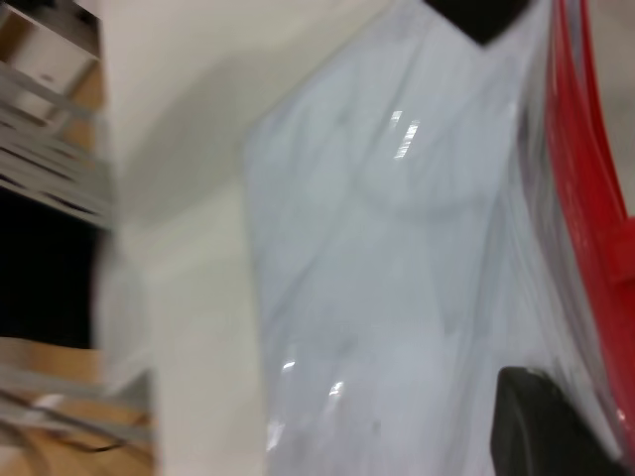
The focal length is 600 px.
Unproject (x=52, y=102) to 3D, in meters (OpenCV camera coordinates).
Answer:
(-0.542, -0.294, 1.271)

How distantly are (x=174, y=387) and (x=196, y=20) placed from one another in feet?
0.970

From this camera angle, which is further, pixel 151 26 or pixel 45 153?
pixel 45 153

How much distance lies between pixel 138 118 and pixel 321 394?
1.052 ft

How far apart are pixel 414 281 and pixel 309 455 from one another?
9.2 centimetres

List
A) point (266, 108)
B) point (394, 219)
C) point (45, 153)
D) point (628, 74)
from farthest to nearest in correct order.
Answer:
point (45, 153), point (266, 108), point (394, 219), point (628, 74)

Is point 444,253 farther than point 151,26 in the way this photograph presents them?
No

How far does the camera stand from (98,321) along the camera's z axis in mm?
1033

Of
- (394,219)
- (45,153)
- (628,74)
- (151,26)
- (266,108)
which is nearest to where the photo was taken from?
(628,74)

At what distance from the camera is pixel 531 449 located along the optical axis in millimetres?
89

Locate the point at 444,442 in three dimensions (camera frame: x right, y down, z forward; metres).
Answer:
(0.049, 0.074, 0.226)

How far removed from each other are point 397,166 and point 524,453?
211mm

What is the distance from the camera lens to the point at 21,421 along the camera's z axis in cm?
95.8

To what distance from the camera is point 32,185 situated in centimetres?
95.9

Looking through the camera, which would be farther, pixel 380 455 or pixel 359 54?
pixel 359 54

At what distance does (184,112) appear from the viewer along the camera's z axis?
1.489ft

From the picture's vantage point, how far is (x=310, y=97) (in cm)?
35.4

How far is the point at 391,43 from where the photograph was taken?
0.320 meters

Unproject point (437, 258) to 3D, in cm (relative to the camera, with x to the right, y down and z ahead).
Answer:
(5.2, 0.6, 25.4)

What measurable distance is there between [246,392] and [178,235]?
0.447 feet

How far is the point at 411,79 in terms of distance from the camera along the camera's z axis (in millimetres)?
301

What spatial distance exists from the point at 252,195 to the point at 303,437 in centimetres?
15.0

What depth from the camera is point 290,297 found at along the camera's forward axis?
1.025ft
